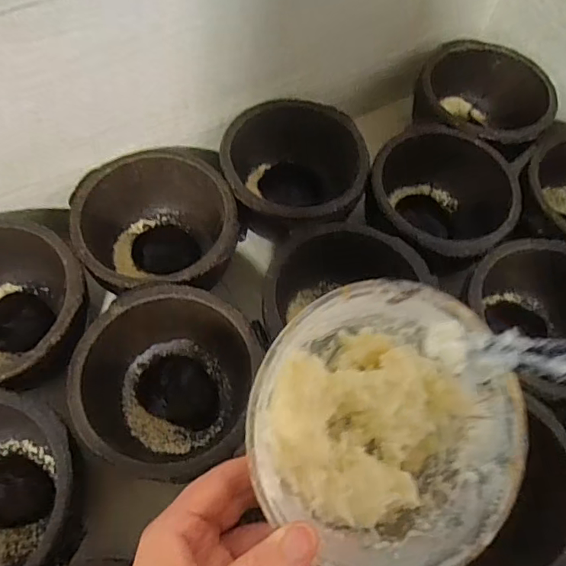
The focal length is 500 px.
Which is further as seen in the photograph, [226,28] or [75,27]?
[226,28]

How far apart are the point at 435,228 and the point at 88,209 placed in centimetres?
35.6

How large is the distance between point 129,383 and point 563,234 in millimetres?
426

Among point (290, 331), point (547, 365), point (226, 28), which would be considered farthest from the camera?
point (226, 28)

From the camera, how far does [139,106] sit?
1.449 ft

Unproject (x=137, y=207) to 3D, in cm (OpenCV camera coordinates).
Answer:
(-15.5, -8.0, 53.6)

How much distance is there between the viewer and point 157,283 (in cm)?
42.0

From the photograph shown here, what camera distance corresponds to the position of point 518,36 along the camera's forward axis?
57.4 cm

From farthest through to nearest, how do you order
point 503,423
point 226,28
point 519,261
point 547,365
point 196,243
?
point 519,261 > point 196,243 > point 226,28 > point 503,423 > point 547,365

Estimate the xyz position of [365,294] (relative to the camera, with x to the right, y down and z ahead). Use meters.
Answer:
(0.041, 0.006, 0.254)

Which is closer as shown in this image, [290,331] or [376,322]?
[290,331]

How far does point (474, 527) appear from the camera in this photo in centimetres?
25.3

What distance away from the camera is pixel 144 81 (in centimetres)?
42.3

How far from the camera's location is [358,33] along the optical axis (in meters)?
0.506

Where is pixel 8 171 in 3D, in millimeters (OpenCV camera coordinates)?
(-229, -93, 420)

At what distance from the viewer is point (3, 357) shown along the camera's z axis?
1.505 ft

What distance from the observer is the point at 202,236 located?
0.530m

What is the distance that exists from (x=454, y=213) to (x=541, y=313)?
0.138 metres

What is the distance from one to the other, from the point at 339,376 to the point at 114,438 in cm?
23.7

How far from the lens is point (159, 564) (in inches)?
8.87

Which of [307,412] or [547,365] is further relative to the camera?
[307,412]

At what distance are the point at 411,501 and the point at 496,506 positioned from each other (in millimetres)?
43

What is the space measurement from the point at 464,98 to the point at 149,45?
0.400 metres
